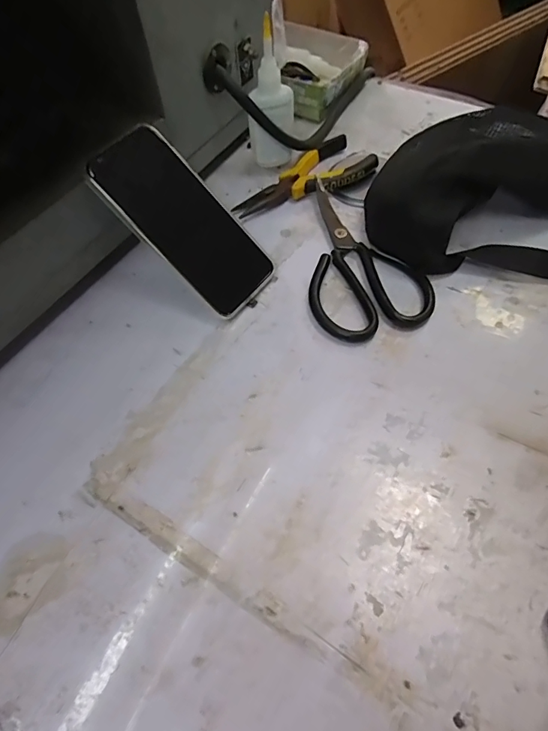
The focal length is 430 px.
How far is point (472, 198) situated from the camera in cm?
36.1

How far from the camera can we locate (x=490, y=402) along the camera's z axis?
1.056ft

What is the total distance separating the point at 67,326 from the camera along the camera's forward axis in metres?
0.375

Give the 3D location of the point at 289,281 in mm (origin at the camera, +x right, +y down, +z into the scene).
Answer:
(14, -77, 392)

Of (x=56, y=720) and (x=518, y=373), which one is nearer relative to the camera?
(x=56, y=720)

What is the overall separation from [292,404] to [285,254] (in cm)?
15.9

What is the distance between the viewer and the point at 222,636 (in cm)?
25.3

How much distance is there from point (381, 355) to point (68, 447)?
0.252m

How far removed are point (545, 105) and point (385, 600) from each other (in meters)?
0.540

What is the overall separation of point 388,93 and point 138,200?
0.384m

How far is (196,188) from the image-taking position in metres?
0.368

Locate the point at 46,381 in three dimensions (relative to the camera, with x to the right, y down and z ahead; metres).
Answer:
(-0.185, 0.013, 0.348)

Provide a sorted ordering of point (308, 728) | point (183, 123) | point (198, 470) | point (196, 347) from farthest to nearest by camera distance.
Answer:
point (183, 123), point (196, 347), point (198, 470), point (308, 728)

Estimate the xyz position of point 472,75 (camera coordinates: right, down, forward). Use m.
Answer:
(0.370, -0.540, 0.799)

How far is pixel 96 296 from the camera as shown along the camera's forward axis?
1.287 ft

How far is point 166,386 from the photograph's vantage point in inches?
13.46

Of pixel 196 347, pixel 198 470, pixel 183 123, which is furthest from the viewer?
pixel 183 123

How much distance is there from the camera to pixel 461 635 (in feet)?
0.814

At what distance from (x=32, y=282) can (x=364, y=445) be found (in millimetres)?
292

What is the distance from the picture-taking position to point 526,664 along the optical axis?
0.240 m

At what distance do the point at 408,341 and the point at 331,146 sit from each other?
0.865ft

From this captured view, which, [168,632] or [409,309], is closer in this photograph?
[168,632]

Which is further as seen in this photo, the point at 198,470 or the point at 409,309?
the point at 409,309
